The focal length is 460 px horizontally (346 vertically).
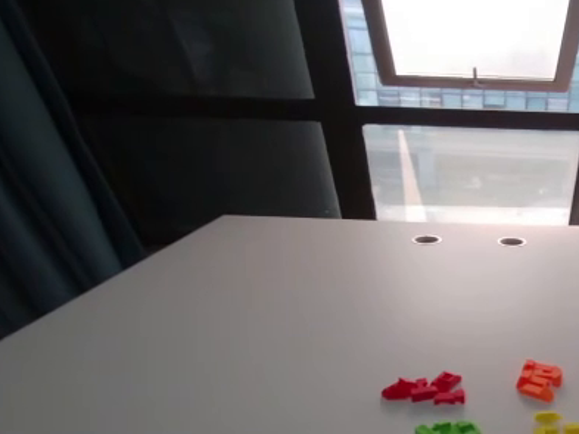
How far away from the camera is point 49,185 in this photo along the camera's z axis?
1.84 m

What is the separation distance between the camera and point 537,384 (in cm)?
45.5

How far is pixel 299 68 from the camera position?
1648 mm

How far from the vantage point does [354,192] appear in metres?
1.75

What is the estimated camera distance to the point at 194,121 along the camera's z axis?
1.83m
